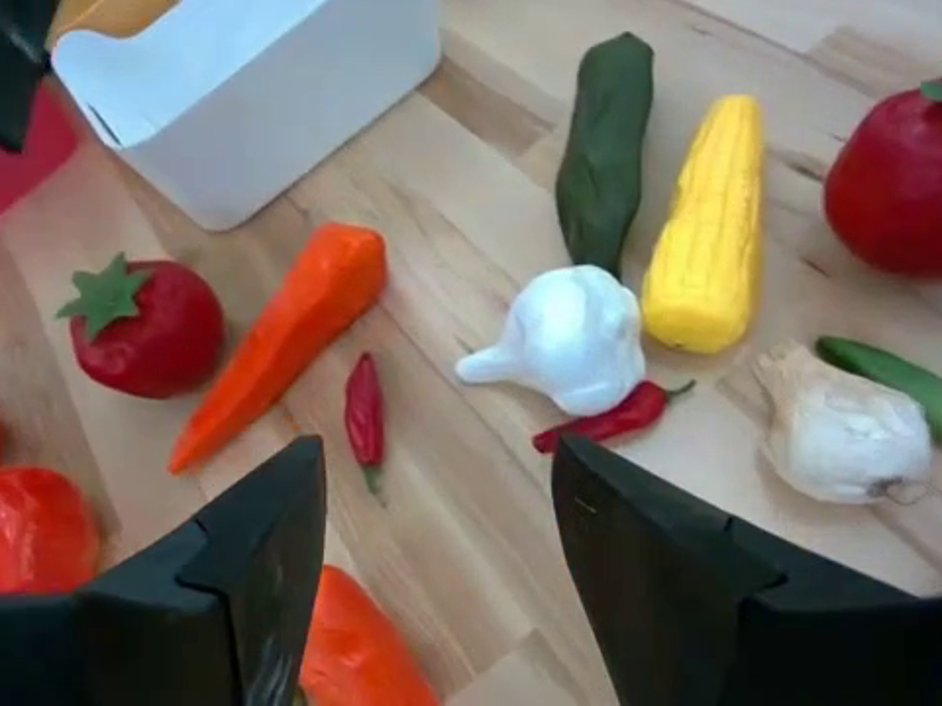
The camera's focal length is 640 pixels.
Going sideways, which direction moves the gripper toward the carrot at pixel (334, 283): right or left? left
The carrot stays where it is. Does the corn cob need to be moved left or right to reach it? left
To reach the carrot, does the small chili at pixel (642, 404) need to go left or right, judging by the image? left
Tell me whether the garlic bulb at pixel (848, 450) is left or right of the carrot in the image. right
